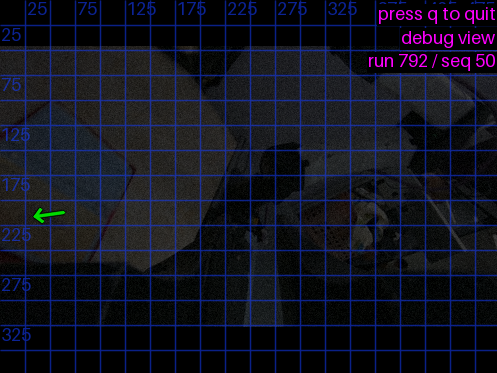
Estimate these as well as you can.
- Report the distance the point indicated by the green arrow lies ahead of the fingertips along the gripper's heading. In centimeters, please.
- about 1.9 centimeters
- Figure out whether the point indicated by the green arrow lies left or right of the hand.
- left
